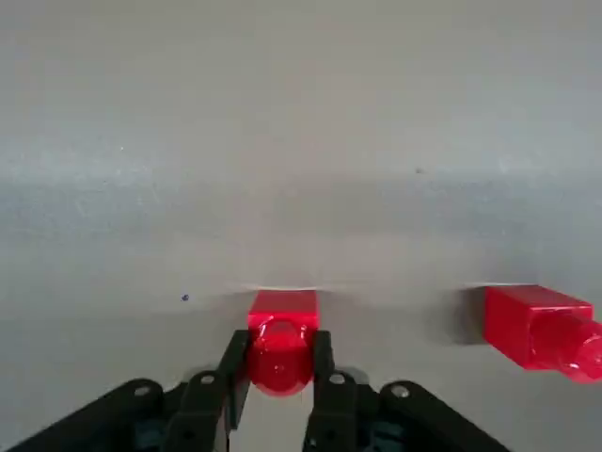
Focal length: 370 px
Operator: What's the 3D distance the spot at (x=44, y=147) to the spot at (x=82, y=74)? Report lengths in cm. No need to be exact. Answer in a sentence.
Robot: Measured point to point, the spot at (x=44, y=147) and the spot at (x=82, y=74) are 4 centimeters apart.
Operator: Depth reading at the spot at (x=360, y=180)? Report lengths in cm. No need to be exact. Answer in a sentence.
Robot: The spot at (x=360, y=180) lies at roughly 19 centimeters from the camera.
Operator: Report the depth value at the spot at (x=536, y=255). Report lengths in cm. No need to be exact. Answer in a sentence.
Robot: In camera coordinates, the spot at (x=536, y=255) has a depth of 19 centimeters.
